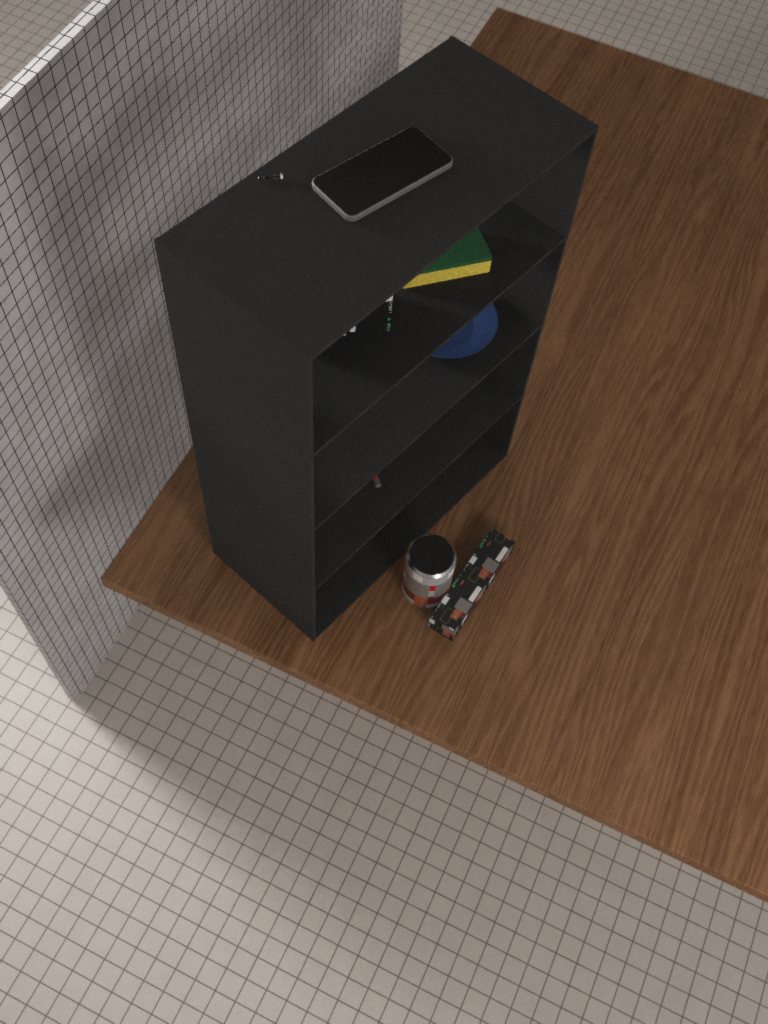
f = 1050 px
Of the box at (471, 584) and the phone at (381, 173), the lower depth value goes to the phone.
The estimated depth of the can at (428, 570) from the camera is 1.54 m.
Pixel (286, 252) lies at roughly 1.07 m from the camera.
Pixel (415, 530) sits 1.69 m from the camera.
